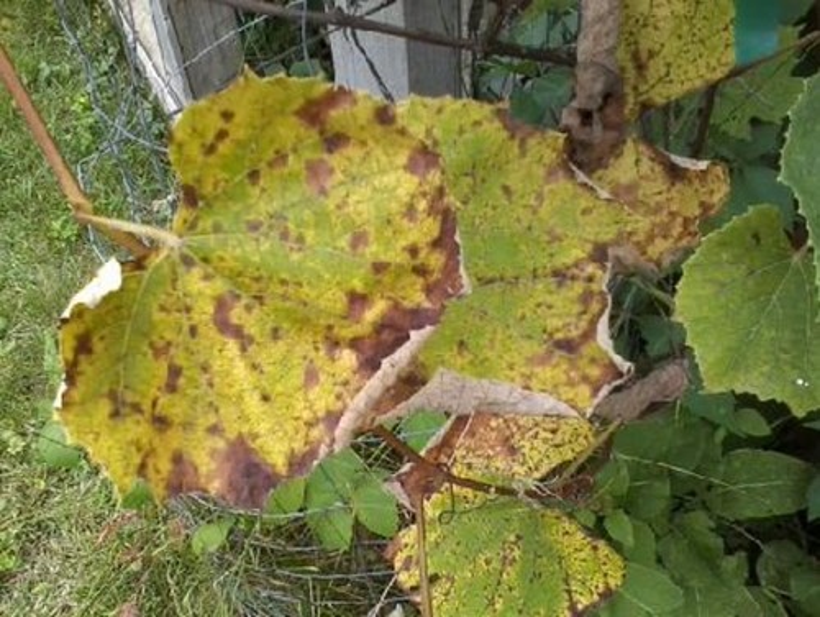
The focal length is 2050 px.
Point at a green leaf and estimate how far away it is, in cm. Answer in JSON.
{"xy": [758, 92], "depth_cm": 82.9}
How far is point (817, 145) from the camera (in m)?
0.572
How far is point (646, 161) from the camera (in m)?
0.620
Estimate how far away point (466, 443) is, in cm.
79.2
